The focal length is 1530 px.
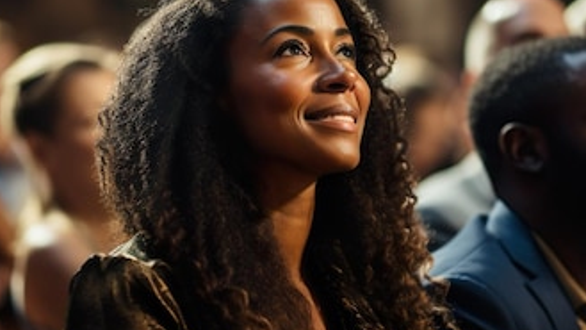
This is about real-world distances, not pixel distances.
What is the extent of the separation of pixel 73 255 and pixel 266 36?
5.09 ft

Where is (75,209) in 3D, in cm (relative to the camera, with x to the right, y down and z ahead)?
(-63, 13, 440)

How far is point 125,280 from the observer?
257 centimetres

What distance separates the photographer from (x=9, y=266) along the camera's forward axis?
513cm

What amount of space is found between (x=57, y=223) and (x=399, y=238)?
1534 mm

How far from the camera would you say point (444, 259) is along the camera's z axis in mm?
3422

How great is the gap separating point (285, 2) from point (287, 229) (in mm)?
420

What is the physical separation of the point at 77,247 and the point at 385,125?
140 cm

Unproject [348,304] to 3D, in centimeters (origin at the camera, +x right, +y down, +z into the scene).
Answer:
(11, 27, 292)

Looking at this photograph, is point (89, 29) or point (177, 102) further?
point (89, 29)

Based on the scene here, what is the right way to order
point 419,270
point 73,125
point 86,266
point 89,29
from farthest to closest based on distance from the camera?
1. point 89,29
2. point 73,125
3. point 419,270
4. point 86,266

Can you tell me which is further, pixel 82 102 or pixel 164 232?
pixel 82 102

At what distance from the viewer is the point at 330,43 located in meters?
2.83

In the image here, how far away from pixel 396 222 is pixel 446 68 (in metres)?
11.2

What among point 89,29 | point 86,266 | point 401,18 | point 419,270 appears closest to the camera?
point 86,266

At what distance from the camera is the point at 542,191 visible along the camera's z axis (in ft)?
11.2

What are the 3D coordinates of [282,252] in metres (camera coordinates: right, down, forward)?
(-0.02, 0.16, 2.83)

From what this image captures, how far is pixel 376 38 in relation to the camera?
119 inches

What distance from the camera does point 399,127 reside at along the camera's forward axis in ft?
10.2

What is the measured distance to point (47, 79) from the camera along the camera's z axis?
449cm

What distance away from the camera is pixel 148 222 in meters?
2.71

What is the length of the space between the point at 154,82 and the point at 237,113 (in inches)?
6.4

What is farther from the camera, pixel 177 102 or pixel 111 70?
pixel 111 70
